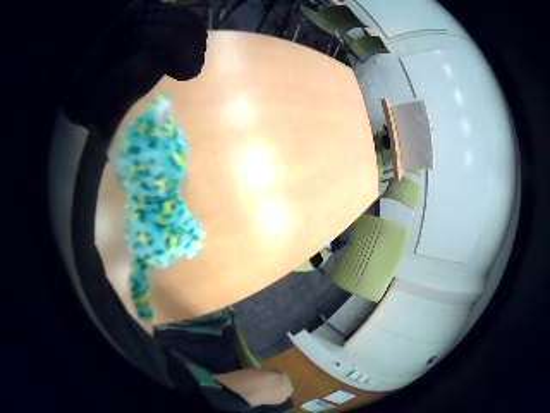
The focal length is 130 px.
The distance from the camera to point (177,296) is 11.4 centimetres.
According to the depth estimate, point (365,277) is 56.5 centimetres from the camera.
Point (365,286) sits 53.9 centimetres from the camera.
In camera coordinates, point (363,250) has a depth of 65.1 centimetres.
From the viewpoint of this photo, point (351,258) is 67.7 centimetres away.
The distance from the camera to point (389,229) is 59.9 centimetres.
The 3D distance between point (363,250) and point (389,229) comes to 19.8 centimetres.
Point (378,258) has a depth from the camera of 56.9 centimetres.
